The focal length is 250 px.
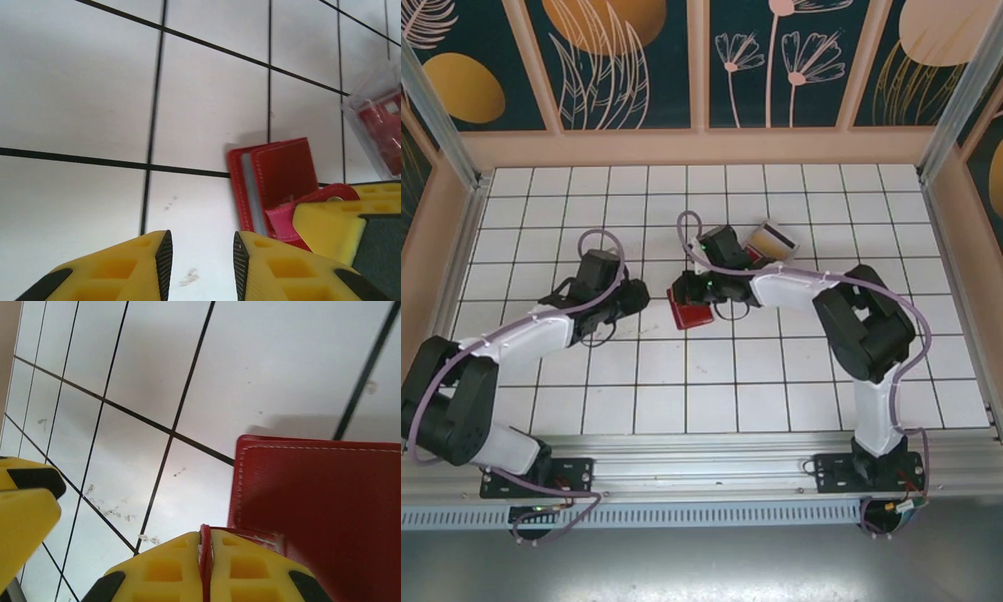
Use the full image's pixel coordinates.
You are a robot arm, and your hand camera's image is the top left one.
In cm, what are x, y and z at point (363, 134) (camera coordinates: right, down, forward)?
(17.5, -1.9, 26.3)

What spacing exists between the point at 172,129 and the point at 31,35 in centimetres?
9.8

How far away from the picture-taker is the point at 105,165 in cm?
14.9

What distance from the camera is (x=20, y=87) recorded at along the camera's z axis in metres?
0.134

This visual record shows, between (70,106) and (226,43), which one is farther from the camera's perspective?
(226,43)

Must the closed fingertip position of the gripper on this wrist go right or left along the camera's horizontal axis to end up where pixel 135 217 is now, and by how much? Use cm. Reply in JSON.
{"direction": "left", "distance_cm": 4.1}

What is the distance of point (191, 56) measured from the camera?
0.608 ft

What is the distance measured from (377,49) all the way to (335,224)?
11.61 inches

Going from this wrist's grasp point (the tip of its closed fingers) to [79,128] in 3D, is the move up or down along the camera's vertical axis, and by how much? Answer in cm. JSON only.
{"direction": "up", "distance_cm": 4.8}

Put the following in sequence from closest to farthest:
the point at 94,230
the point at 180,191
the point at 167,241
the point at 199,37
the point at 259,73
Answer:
the point at 167,241 < the point at 94,230 < the point at 180,191 < the point at 199,37 < the point at 259,73

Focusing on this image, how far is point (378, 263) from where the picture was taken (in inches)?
4.21

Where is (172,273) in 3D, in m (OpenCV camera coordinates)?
(-0.017, 0.078, 0.159)

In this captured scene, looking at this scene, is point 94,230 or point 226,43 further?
point 226,43

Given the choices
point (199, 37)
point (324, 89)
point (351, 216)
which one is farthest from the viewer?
point (324, 89)

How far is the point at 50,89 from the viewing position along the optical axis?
141 mm

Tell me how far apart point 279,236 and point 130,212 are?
9.5 centimetres

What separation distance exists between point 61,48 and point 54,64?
0.011 m

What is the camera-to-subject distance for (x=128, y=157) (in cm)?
15.6

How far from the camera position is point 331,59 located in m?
0.262

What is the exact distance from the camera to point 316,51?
0.252 metres

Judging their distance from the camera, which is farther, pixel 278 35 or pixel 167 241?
pixel 278 35

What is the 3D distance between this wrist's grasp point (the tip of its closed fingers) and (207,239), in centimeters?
8.3

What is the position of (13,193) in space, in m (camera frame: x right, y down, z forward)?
(-0.096, 0.021, 0.127)

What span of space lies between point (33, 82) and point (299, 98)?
0.211m

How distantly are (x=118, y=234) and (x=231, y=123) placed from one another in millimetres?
113

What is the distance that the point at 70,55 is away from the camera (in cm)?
14.8

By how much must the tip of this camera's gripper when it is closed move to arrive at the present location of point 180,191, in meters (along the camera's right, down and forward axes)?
(-0.014, -0.007, 0.074)
